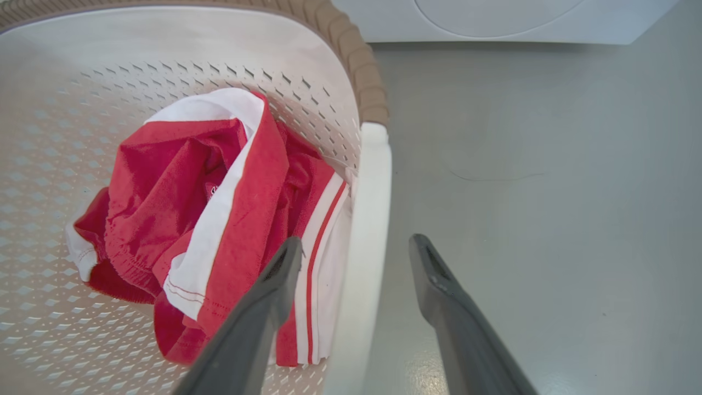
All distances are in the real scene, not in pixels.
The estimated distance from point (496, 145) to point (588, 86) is seventy-seven millimetres.
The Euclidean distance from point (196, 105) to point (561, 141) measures two hundred sixty-three millimetres.
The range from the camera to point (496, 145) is two hundred sixteen millimetres.
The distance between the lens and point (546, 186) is two hundred one millimetres.
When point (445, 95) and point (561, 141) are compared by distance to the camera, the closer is point (561, 141).
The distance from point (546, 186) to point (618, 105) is seventy-nine millimetres.
